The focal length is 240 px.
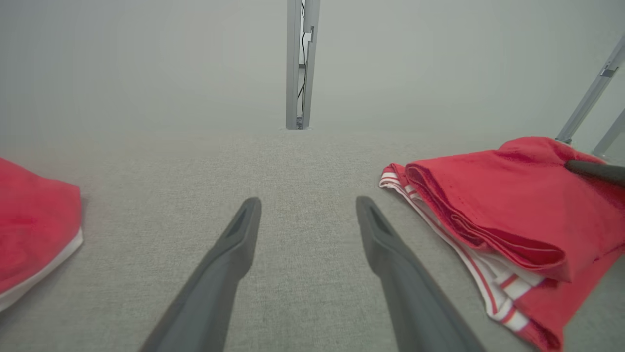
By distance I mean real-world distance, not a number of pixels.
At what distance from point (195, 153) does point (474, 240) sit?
0.32m

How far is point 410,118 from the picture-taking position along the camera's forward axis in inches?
29.74

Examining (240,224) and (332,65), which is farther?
(332,65)

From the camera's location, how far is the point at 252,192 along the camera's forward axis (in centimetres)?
24.4

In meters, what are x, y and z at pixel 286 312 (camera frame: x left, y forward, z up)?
(0.016, 0.154, -0.081)

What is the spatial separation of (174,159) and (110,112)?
507 millimetres

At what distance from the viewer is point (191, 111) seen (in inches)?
25.29

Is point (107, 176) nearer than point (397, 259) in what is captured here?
No

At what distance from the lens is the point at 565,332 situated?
0.15 meters

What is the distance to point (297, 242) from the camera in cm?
19.7

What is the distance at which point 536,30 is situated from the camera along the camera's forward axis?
63.2 cm

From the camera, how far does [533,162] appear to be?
0.26 meters

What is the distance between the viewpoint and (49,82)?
0.55 meters

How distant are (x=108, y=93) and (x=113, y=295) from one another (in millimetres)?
651

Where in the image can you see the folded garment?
(508, 210)

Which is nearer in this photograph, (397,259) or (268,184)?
(397,259)

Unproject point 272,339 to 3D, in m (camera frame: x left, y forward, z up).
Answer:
(0.023, 0.142, -0.091)

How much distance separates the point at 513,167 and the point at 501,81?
2.139ft
